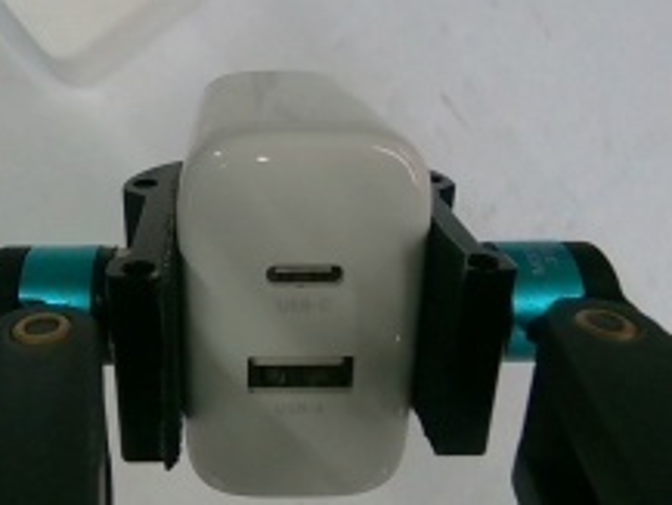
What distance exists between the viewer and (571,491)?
0.249 feet

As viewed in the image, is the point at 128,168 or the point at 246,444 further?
the point at 128,168

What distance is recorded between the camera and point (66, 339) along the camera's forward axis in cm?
6.8

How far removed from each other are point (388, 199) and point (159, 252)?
0.100 feet

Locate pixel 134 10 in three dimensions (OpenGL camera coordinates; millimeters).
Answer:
(-66, 79, -210)

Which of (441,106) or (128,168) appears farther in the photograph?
(441,106)

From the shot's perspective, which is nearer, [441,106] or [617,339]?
[617,339]

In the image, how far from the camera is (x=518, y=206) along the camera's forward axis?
0.262 meters

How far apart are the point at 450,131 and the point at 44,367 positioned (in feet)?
0.705

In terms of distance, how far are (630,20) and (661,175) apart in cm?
6.0

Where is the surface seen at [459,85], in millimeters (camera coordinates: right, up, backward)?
(45, 63, -261)

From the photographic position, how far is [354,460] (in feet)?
0.337

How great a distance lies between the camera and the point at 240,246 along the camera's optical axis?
0.088 metres

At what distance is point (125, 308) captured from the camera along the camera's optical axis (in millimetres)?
78

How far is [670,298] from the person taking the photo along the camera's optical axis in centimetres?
27.2

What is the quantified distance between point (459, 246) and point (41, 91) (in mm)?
195

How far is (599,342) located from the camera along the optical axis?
0.076m
